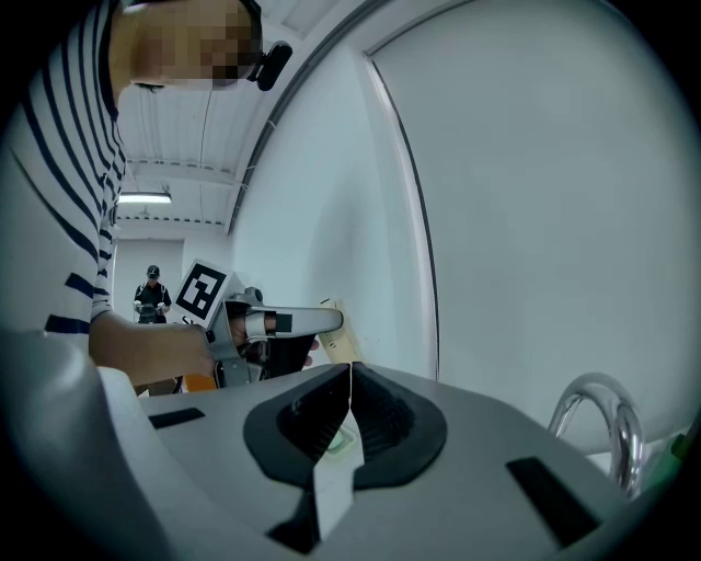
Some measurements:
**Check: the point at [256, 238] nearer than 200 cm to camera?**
Yes

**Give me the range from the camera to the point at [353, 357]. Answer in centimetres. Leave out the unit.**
20.1

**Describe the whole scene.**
A person in a striped top leans in at the left of a white room, with one hand at a grey device that has a black-and-white square marker by it. Another person in dark clothes and a cap stands in the background, under a white ceiling with a bright light. Black gripper fingers are in the foreground, and a curved shiny metal tube is at the lower right.

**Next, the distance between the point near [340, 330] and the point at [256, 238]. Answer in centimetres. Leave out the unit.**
121.4

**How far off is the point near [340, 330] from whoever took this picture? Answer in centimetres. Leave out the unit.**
20.2

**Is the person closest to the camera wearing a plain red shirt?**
No, their shirt is white with dark stripes.

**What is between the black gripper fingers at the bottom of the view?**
A thin, pale strip-like item is between the black gripper fingers.

